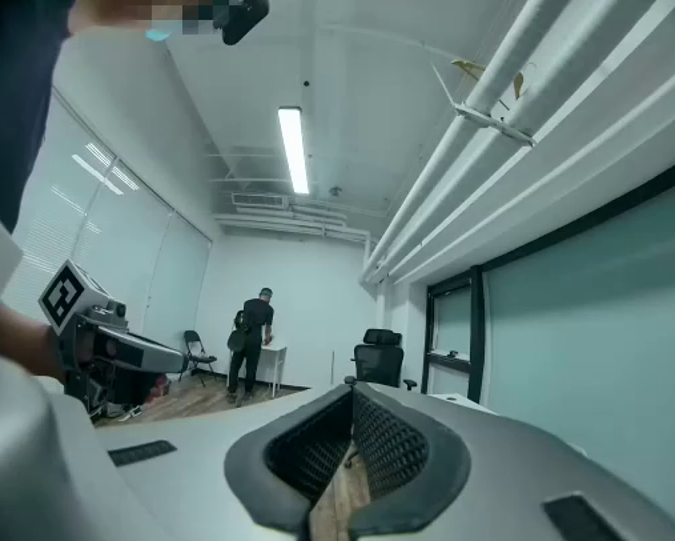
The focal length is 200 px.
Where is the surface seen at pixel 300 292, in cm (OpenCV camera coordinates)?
(-67.1, 39.0, 358.0)

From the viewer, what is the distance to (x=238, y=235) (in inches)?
148.71

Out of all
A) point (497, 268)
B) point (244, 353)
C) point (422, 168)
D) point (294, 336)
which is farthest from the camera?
point (294, 336)

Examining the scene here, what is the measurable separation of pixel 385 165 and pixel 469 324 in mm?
2314

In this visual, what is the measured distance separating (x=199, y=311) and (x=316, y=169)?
3133 millimetres

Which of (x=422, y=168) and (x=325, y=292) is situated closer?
(x=422, y=168)

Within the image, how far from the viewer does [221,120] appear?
2141 millimetres

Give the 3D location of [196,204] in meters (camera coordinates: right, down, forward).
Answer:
(-2.274, -1.072, 2.868)

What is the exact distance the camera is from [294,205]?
350.2cm

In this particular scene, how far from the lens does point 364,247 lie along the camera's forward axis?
3.924 m

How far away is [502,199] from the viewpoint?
999 millimetres

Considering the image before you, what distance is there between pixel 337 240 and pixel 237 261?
193.4 centimetres

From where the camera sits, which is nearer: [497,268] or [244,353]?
[497,268]

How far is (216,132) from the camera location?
233.0cm

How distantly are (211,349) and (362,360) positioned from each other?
109.45 inches

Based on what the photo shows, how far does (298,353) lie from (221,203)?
316.2 centimetres

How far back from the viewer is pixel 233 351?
96.77 inches

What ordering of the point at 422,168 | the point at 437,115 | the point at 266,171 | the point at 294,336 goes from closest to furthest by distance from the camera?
the point at 437,115 → the point at 422,168 → the point at 266,171 → the point at 294,336

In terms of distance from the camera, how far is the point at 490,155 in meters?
0.762

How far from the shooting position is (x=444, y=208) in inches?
49.45

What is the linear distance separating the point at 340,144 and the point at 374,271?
6.132 ft

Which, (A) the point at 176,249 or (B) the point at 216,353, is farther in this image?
(B) the point at 216,353

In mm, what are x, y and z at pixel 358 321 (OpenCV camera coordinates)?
(376, 922, 3525)
